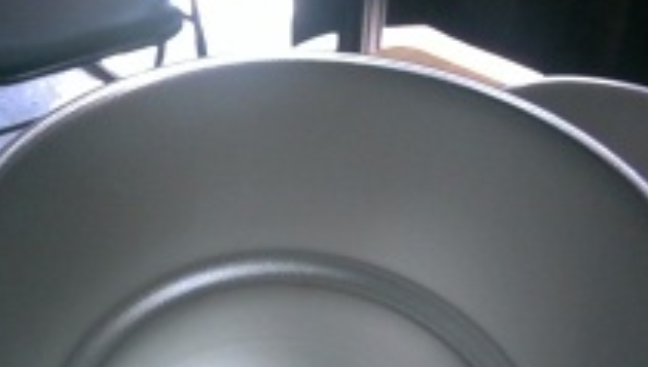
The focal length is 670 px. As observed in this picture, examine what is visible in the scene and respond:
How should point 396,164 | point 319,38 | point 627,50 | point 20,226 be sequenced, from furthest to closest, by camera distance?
point 319,38, point 627,50, point 396,164, point 20,226

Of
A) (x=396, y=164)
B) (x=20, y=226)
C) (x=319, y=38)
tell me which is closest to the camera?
(x=20, y=226)

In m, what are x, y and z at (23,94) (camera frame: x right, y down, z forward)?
(-0.774, -0.231, 1.626)

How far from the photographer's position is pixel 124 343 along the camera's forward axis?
9.2cm

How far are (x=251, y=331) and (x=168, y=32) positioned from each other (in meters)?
1.03

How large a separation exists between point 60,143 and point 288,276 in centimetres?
4.1

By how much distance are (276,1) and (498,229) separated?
2.19m

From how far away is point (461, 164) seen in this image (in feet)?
0.31

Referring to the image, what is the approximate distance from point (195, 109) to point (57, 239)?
25 millimetres

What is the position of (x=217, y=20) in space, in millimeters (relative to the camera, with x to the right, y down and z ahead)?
(-336, -512, 2063)

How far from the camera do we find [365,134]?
9.6cm

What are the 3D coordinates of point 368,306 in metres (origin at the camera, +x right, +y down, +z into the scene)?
(0.006, 0.019, 0.103)

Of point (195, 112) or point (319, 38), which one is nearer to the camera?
point (195, 112)

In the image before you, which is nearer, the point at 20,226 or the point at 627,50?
the point at 20,226

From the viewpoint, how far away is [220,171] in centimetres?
9.4

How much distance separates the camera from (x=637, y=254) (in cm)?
7.8

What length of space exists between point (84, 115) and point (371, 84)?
0.04m

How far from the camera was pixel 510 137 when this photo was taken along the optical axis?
0.294 feet

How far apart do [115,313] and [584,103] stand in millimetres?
195

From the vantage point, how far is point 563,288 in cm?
8.7

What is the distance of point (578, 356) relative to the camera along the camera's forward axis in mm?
84

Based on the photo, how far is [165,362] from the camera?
0.10m
